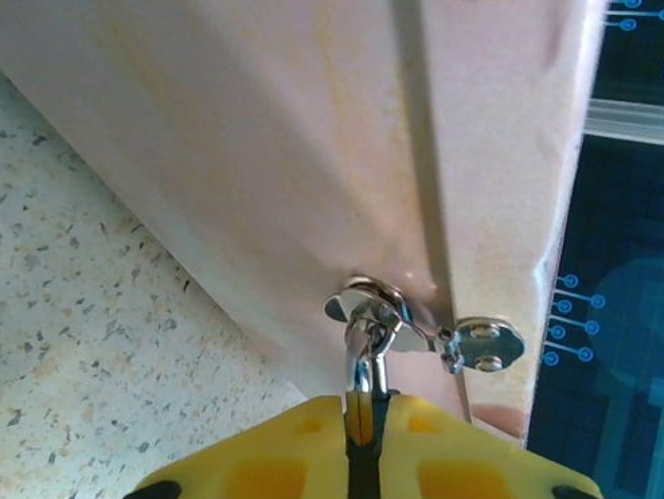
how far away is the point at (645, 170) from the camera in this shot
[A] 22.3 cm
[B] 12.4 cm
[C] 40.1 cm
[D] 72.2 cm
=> D
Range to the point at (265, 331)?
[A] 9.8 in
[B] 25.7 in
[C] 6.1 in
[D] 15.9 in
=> C
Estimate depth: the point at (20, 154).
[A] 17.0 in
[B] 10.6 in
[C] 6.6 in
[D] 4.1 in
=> D
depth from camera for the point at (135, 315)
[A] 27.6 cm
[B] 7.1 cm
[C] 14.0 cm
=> C
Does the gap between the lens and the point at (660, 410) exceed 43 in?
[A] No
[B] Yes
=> A
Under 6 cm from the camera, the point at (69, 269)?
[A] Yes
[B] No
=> B
